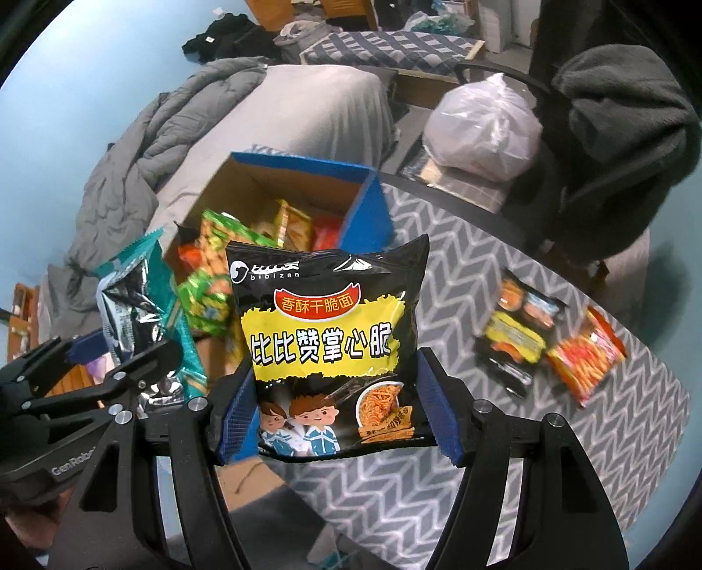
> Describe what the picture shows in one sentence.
A robotic gripper is holding up a black snack packet with Chinese writing in a bedroom, while a second gripper at the left holds a teal packet near an open box of snacks and two more packets lie on the patterned table.
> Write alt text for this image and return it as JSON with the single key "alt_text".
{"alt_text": "A black gripper holds a black and yellow snack packet above a table with a chevron-patterned cover, with a box of snacks behind it and a bed in the background."}
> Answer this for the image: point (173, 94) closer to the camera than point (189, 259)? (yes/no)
no
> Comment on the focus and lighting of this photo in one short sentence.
The scene is evenly lit and mostly in focus, with dark, curved edges at the corners of the frame.
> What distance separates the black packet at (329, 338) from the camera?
3.9 inches
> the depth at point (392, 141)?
48.2 inches
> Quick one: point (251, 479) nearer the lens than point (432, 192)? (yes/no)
no
